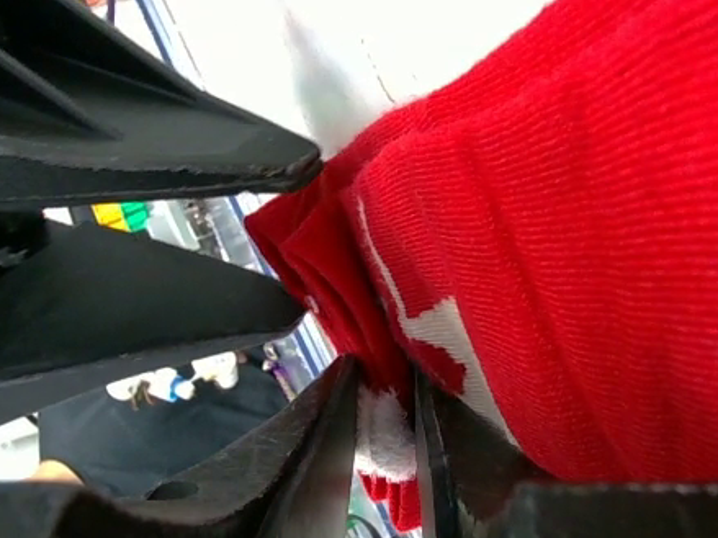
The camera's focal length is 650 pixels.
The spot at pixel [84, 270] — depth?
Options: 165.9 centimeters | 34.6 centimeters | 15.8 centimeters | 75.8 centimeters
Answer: 15.8 centimeters
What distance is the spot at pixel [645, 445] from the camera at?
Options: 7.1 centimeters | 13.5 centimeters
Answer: 7.1 centimeters
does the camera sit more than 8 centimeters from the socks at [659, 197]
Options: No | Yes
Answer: No
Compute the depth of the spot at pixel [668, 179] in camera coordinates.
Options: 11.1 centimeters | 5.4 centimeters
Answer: 5.4 centimeters
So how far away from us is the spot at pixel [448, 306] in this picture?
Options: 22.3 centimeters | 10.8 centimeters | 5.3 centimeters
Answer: 10.8 centimeters
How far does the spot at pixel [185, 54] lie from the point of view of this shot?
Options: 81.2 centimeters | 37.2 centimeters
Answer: 37.2 centimeters
